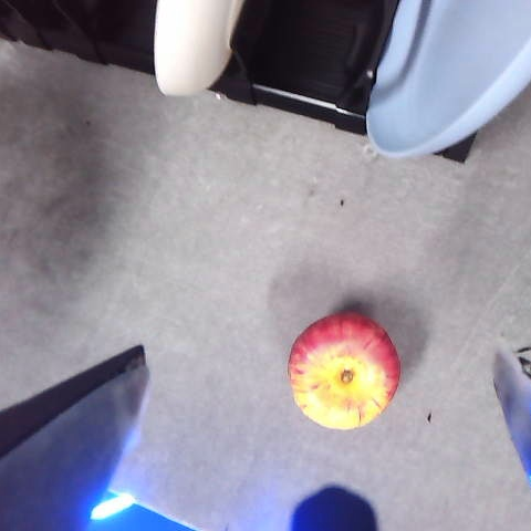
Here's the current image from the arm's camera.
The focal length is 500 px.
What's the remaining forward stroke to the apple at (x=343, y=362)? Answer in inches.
Looks like 5.5 in.
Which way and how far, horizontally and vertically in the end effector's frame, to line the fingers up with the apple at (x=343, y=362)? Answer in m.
The gripper should go 0.011 m right and 0.090 m down.
